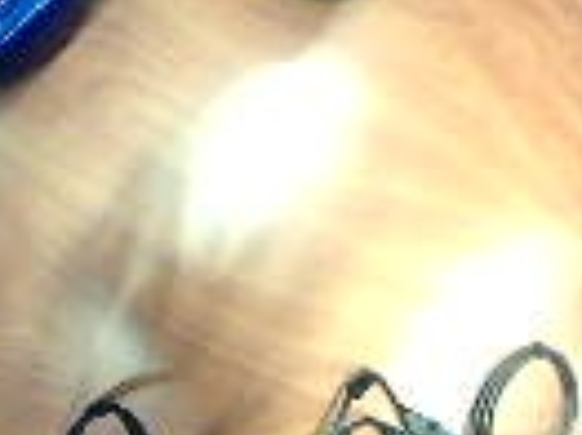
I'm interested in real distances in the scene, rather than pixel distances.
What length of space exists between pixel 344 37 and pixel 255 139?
0.113 metres

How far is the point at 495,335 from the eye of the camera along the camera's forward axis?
0.261 meters

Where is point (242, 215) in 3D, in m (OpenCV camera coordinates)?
(-0.033, -0.002, 0.241)

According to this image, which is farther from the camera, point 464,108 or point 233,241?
point 464,108

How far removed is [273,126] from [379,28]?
13.1cm

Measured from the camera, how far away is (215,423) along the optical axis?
218 millimetres

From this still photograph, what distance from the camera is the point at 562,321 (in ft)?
0.911

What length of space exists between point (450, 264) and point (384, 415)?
0.142 metres

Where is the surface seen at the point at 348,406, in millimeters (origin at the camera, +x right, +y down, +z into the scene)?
(31, 131, 216)

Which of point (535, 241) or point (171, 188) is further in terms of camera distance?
point (535, 241)

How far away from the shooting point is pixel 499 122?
29.3 cm

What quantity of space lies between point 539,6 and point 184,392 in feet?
1.850

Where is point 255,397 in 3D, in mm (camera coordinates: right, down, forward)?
(-33, 119, 225)

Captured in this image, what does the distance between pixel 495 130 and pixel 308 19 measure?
20.1cm

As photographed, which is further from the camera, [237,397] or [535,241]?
[535,241]

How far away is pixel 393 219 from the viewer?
0.259m

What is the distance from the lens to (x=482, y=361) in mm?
254

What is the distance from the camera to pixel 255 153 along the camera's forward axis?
0.248 metres

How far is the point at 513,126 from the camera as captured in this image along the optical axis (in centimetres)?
29.6

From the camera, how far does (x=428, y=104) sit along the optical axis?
27.8cm

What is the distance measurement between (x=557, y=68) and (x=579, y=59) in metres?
0.073
